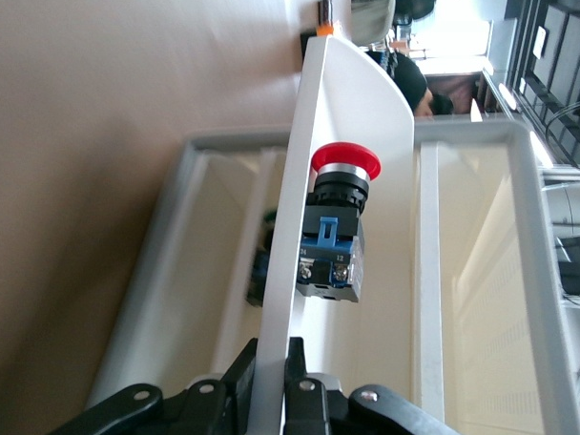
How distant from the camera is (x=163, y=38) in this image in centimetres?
31.5

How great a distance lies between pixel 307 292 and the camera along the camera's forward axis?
174 mm

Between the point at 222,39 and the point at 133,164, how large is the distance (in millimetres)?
209

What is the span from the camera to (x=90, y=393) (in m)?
0.255

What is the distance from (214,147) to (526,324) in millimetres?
277

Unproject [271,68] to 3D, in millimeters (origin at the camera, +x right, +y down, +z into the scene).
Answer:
(-28, -231, 571)

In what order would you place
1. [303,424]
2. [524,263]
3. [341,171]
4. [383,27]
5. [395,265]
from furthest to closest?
[383,27] > [395,265] > [524,263] > [341,171] > [303,424]

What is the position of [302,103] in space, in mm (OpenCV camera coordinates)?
(6, -57, 183)

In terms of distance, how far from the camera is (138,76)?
290 mm

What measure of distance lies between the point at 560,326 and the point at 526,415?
5.6cm

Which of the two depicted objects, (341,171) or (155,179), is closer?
(341,171)

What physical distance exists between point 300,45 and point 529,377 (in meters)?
0.669

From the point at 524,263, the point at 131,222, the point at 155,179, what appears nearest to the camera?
the point at 524,263

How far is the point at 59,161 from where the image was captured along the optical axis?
0.227 meters

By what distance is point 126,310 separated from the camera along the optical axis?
0.280 m

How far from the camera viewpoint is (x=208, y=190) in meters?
0.341

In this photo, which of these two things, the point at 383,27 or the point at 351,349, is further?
the point at 383,27

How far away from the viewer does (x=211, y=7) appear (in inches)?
15.33

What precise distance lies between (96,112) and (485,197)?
12.56 inches

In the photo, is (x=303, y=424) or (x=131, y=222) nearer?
(x=303, y=424)

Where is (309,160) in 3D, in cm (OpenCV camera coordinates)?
(0.9, -2.6, 17.1)

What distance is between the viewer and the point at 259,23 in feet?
1.698

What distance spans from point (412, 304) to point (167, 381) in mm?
193
